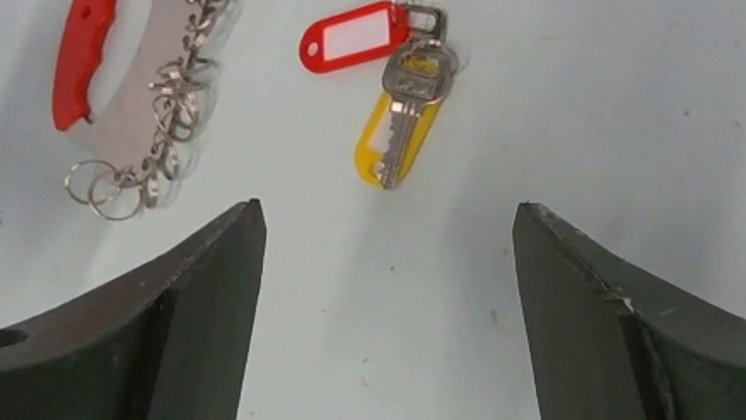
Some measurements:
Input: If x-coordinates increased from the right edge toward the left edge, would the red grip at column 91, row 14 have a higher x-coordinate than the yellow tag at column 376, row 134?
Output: Yes.
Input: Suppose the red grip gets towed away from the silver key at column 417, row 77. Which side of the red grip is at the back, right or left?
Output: Right.
